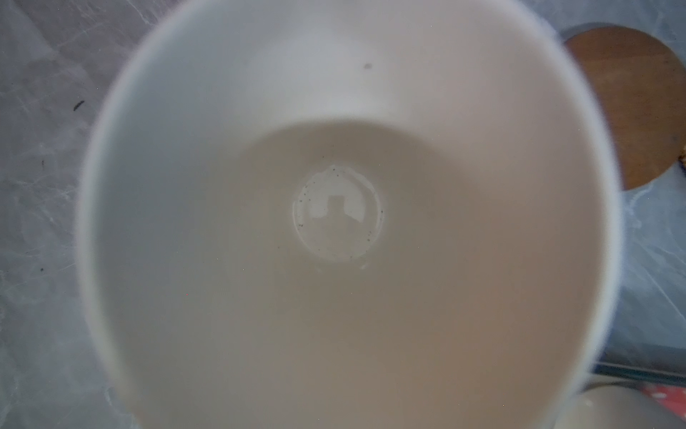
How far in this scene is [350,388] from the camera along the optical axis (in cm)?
7.0

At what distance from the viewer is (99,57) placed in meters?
0.211

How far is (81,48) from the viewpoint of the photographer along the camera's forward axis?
0.212 metres

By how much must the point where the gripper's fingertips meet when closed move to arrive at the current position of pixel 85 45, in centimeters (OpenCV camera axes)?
(-21.9, -18.7, 11.8)

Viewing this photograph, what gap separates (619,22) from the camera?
179mm

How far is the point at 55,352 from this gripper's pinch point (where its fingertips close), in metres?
0.285

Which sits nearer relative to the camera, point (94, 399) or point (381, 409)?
point (381, 409)

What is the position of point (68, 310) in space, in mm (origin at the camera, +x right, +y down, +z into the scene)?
(-236, 83, 214)

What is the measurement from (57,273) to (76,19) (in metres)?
0.212

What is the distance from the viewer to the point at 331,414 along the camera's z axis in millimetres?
63

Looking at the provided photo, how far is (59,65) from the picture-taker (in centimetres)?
21.4

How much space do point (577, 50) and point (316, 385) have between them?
256mm

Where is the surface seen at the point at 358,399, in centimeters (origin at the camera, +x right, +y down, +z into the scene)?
(0.7, 4.9, 6.7)

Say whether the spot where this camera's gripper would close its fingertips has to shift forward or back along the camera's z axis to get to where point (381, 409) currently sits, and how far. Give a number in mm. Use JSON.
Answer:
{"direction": "back", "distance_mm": 29}

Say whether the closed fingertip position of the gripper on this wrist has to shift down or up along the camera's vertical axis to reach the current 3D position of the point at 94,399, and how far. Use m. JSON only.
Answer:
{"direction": "down", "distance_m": 0.106}

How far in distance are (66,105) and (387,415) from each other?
324mm

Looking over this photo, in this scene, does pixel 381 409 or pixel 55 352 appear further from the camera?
pixel 55 352

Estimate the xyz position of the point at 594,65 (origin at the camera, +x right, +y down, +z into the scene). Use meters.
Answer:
(0.184, -0.096, 0.170)

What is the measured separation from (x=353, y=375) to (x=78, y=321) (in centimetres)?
27.5

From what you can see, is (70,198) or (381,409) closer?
(381,409)

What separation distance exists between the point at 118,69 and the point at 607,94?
0.385 meters

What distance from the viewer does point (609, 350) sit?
179 mm

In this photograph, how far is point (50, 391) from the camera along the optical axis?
0.215 m

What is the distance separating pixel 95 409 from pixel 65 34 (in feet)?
1.024

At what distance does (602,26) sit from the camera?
0.591 feet
